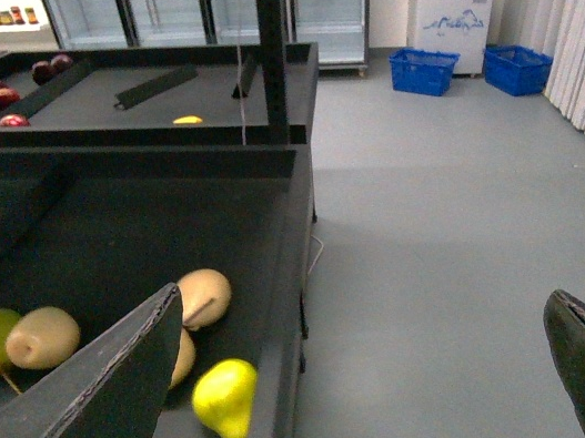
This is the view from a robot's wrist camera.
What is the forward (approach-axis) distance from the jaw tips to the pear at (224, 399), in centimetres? 21.4 cm
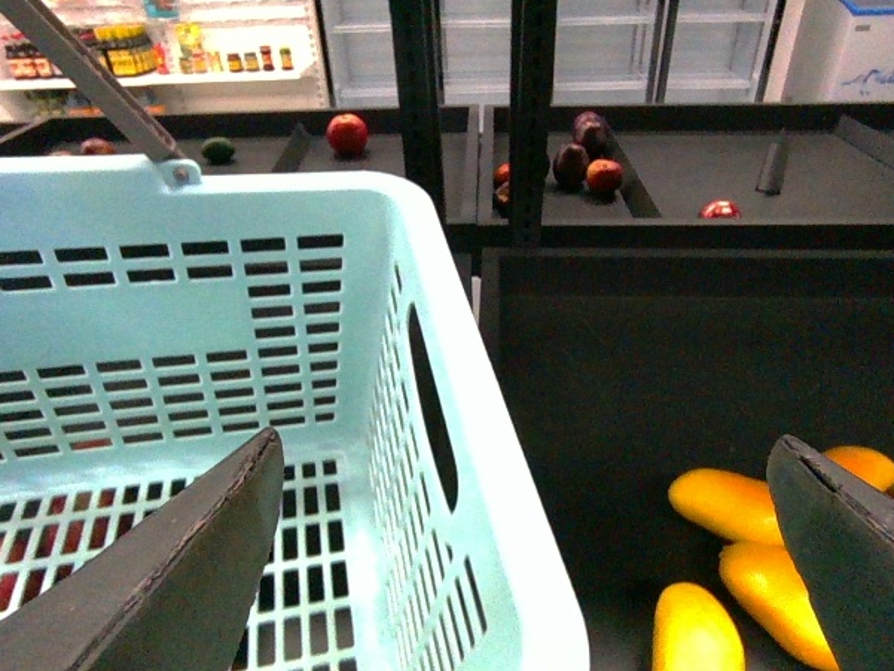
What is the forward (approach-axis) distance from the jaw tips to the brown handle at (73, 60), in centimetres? 20.1 cm
